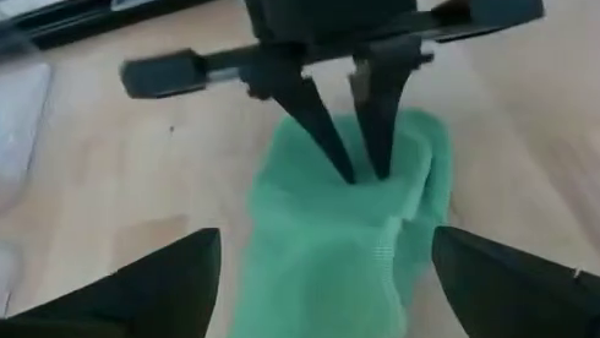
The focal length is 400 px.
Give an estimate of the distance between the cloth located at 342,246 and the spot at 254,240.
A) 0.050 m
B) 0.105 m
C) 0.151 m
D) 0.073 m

A

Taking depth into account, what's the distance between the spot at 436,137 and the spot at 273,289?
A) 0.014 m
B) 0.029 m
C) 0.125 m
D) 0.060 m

C

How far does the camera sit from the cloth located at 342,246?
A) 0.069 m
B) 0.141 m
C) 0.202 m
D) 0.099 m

C

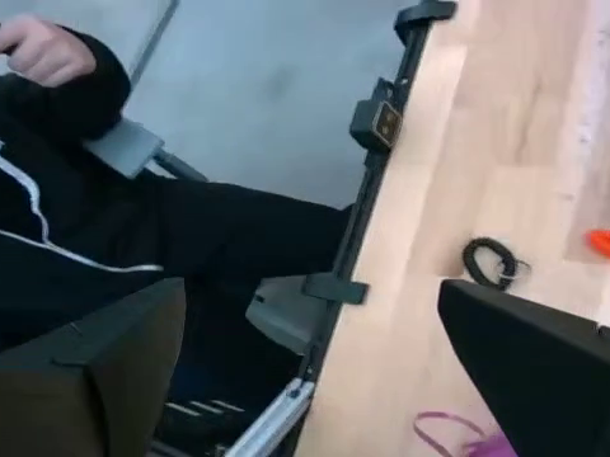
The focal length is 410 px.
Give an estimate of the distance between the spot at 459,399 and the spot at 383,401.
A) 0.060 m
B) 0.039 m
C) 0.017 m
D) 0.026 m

A

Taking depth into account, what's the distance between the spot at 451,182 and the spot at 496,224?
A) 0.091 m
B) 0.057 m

B

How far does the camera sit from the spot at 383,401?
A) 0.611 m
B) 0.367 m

B

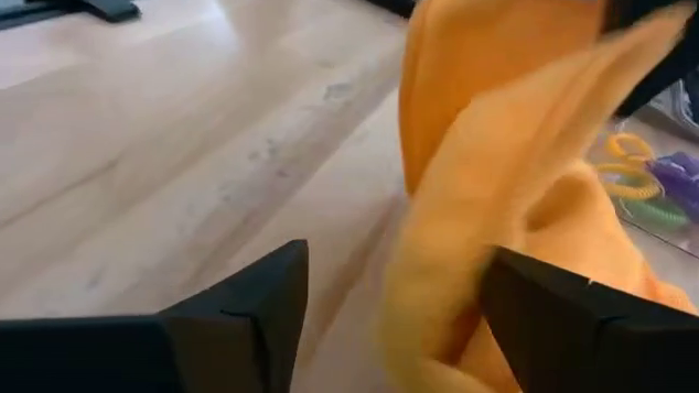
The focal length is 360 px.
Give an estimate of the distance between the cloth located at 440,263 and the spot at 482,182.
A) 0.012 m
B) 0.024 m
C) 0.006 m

B

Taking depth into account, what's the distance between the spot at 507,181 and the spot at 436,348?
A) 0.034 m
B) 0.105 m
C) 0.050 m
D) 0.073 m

C

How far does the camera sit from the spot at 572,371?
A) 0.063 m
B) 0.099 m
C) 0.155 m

A

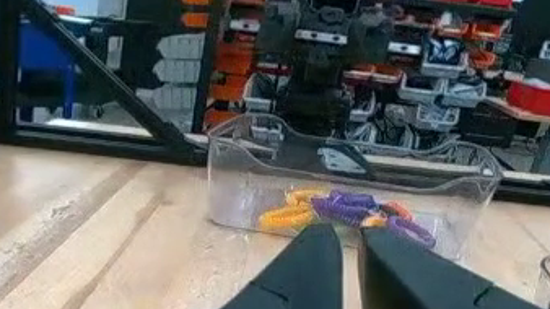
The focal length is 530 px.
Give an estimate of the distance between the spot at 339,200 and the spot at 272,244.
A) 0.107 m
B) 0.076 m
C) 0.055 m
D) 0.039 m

B

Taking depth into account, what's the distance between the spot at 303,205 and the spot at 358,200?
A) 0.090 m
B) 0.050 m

B

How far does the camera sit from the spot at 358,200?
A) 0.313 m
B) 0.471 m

B

